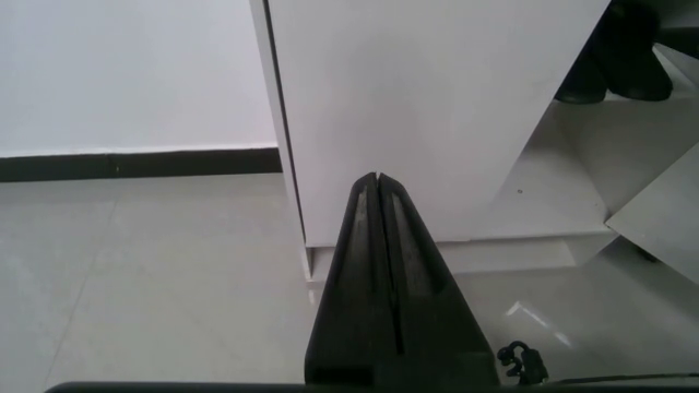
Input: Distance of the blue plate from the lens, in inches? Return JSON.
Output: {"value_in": null}
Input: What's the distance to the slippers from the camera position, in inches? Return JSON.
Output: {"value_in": 14.4}
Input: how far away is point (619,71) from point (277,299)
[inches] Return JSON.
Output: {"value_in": 19.8}
